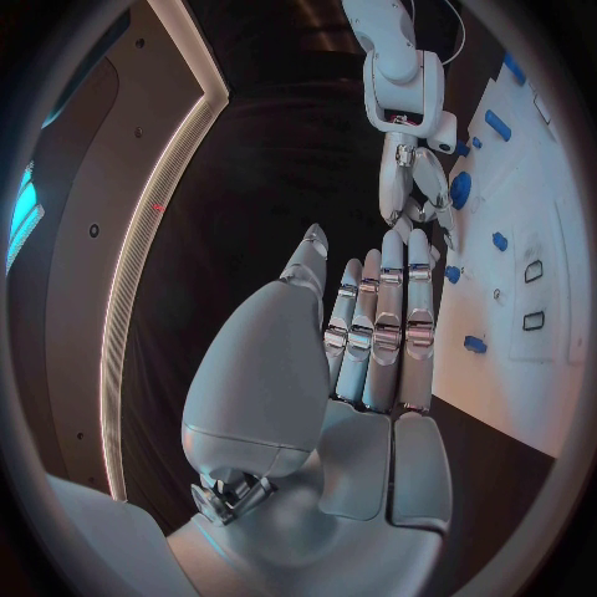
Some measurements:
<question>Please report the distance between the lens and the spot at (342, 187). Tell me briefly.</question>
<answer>611 mm, roughly.</answer>
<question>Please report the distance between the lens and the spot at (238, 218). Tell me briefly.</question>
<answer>745 mm, roughly.</answer>
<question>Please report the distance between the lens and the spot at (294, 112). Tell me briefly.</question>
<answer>770 mm, roughly.</answer>
